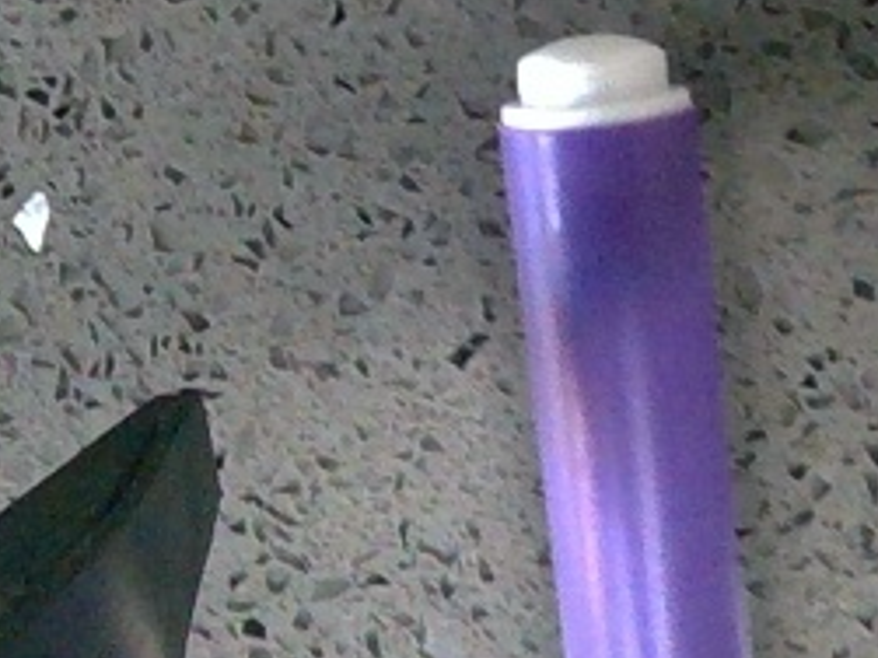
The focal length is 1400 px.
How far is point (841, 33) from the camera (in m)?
0.116
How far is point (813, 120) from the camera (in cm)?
11.7
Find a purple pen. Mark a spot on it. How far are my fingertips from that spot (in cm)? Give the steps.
Where the fingertips would meet: at (751, 451), depth ≈ 10.2 cm
Purple pen: at (603, 138), depth ≈ 10.6 cm
Forward = object depth - fingertip depth = 10.6 - 10.2 = 0.4 cm
Right of the fingertips ≈ -1.1 cm
Down from the fingertips ≈ -2.3 cm
Total distance = √(forward² + right² + down²) = √(0.4² + (-1.1)² + (-2.3)²) = 2.6 cm
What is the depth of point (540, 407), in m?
0.114
